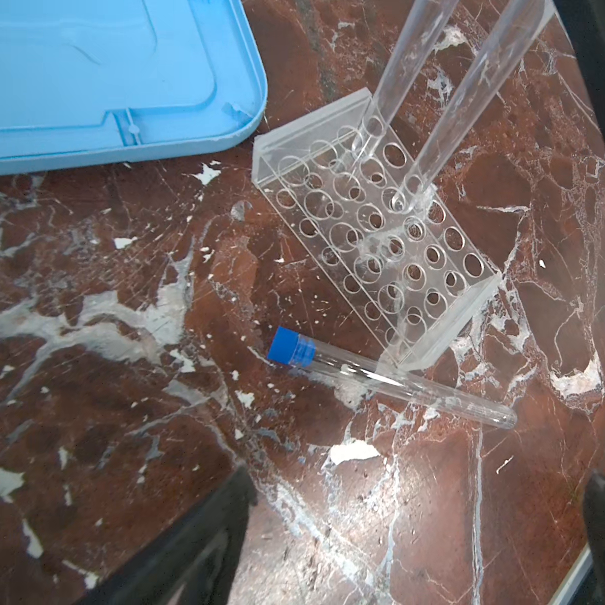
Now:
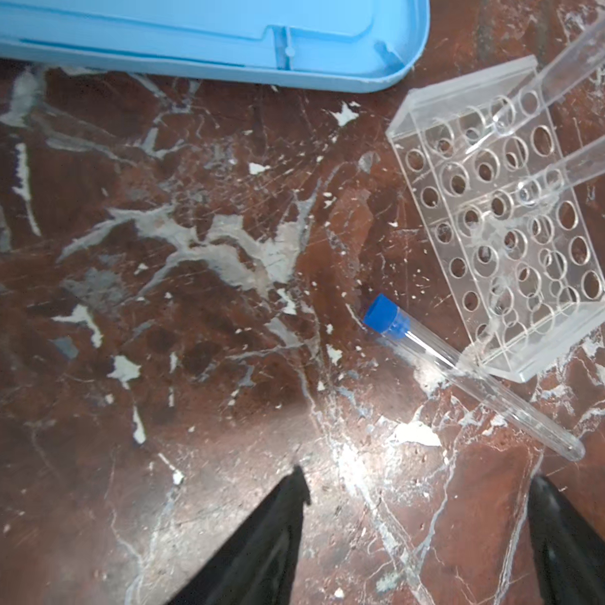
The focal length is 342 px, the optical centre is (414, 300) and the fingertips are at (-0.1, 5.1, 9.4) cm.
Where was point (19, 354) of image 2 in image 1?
out of view
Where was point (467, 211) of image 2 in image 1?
[348, 232]
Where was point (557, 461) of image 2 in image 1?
[497, 434]
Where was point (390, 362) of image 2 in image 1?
[307, 390]
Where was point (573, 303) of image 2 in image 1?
[461, 285]
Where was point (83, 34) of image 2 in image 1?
out of view
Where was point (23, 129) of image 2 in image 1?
out of view
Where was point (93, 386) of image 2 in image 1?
out of view
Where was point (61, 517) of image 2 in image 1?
out of view
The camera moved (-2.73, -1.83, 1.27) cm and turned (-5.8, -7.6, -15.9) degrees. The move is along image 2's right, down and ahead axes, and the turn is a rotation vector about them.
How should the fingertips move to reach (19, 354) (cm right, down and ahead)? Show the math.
In image 1: out of view, so can't triangulate
Depth: about 12.5 cm
Right of the camera = (x - centre x) * depth / focal length = (19 - 414) * 12.5 / 342 = -14.4 cm
Down from the camera = (y - centre y) * depth / focal length = (354 - 300) * 12.5 / 342 = 2.0 cm
Offset = (right, down, depth) - fingertips = (-14.4, 2.0, 12.5) - (-0.1, 5.1, 9.4) = (-14.3, -3.1, 3.1) cm
If I closed now, would that point be between the fingertips? no
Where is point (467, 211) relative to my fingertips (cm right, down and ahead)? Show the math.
In image 1: (348, 232)
Lens distortion: small
Without the rotation = (348, 232) rotated by (5.8, 7.6, 15.9) degrees = (419, 187)
Parallax in x = 419 - 467 = -48 px
Pixels from centre = 419 - 414 = 5 px
Depth = (focal length * move right - pixels from centre * move ahead) / parallax = (342 * (-2.73) - 5 * 1.27) / (-48) = (-933.66 - 6.35) / (-48) = -940.01 / (-48) = 19.6 cm
Right of the camera: about 3.0 cm
Down from the camera: about -4.8 cm
Offset = (right, down, depth) - fingertips = (3.0, -4.8, 19.6) - (-0.1, 5.1, 9.4) = (3.1, -9.9, 10.2) cm
If I closed now, would that point be between the fingertips? no
